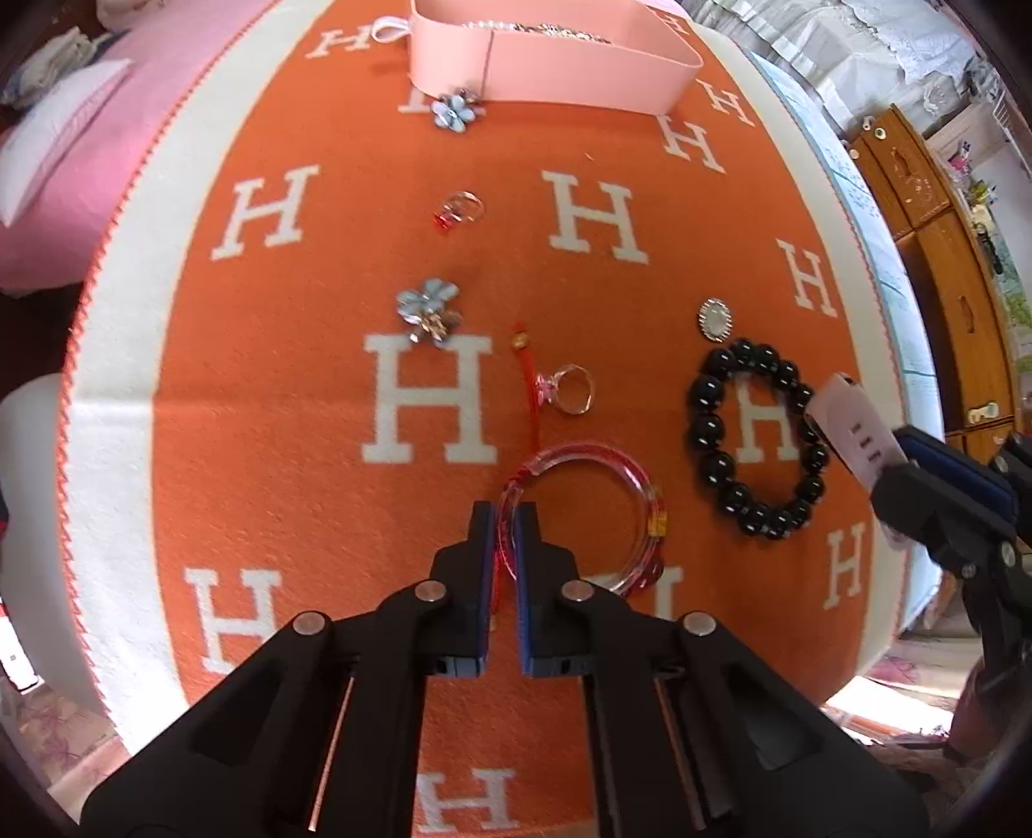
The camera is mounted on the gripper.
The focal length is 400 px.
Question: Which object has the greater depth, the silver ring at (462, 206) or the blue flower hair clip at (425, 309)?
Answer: the silver ring

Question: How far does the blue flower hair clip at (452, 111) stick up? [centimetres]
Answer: 1.7cm

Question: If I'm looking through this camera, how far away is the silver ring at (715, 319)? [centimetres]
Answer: 15.9cm

